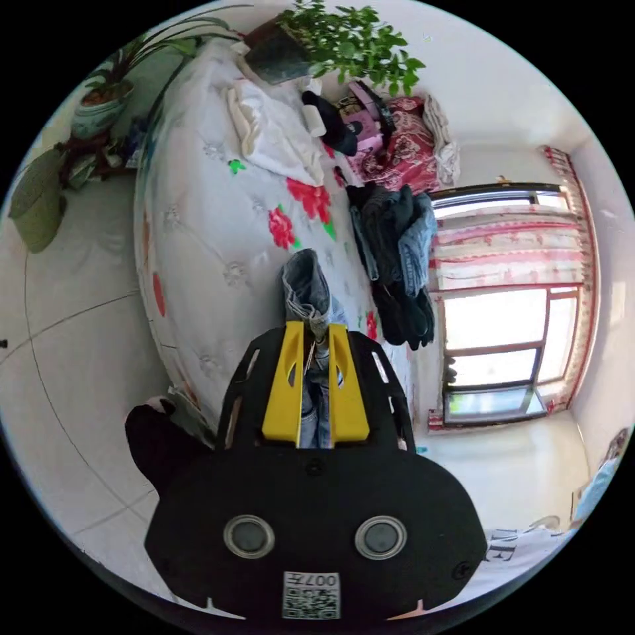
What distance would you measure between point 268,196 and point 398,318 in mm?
958

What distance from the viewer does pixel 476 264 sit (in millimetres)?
1887

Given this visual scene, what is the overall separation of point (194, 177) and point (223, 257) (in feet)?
0.539

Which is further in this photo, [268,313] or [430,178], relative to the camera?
[430,178]

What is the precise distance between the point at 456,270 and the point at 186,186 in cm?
282.8

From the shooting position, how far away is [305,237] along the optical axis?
491mm

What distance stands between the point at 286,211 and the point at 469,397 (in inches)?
157.60

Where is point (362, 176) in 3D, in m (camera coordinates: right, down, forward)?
(0.334, -1.148, 1.168)

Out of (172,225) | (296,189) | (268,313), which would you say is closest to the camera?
(172,225)

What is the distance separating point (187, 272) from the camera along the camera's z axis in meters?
0.243

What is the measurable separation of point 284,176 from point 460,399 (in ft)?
13.345

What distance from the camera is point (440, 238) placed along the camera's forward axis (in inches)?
78.91

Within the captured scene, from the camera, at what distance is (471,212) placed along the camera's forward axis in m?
1.722

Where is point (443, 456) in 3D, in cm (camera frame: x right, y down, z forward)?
(208.4, 225.5, 221.3)

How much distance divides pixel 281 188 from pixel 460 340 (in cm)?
332.5

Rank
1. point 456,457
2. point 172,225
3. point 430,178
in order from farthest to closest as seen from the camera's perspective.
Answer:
point 456,457
point 430,178
point 172,225

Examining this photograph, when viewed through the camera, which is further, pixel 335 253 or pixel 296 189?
pixel 335 253

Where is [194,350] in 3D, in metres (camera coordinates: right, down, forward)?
(-0.198, 0.044, 0.250)

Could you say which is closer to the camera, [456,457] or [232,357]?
[232,357]

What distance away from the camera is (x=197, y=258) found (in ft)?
0.808

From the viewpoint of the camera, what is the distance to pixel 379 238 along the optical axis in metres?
0.806

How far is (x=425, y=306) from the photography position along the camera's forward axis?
1.001 meters

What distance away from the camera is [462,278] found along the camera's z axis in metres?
2.065
